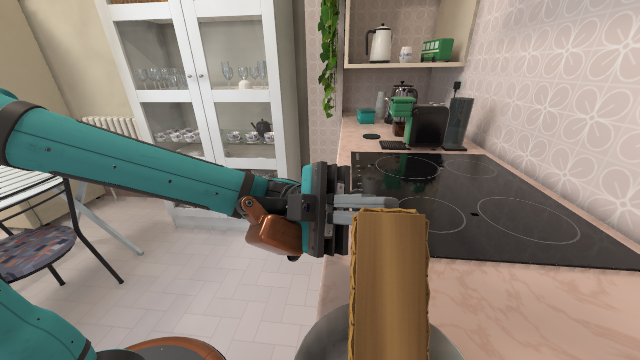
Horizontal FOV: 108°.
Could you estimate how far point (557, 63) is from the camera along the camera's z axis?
66.3 cm

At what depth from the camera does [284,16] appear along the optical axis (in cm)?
145.5

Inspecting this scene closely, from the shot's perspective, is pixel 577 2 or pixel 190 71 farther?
pixel 190 71

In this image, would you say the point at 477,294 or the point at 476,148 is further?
the point at 476,148

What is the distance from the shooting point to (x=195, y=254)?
173.2 centimetres

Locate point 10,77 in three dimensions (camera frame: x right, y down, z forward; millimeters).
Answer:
(-2362, -782, 1799)

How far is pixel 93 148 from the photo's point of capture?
266 millimetres

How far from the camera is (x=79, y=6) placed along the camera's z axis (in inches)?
70.80

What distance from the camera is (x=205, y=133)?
1.603 m

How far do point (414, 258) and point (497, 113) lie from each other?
3.322 feet

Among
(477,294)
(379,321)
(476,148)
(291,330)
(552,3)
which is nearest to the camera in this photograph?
(379,321)

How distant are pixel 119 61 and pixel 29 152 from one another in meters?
1.692

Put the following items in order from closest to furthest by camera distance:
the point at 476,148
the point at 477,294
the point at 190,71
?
the point at 477,294
the point at 476,148
the point at 190,71

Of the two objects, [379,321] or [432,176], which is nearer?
[379,321]

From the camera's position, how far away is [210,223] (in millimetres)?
1969

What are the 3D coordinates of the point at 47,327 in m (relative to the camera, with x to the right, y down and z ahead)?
(-0.437, 0.236, 0.378)

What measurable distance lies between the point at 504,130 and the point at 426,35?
41.61 inches

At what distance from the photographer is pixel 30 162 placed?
248mm

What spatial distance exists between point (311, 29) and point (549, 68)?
1.287 metres

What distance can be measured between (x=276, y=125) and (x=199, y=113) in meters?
0.517

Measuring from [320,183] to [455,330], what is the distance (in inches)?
10.72

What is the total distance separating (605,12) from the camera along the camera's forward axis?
54.2cm

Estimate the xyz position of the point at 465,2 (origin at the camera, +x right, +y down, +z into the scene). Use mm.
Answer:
(722, -881, 1170)
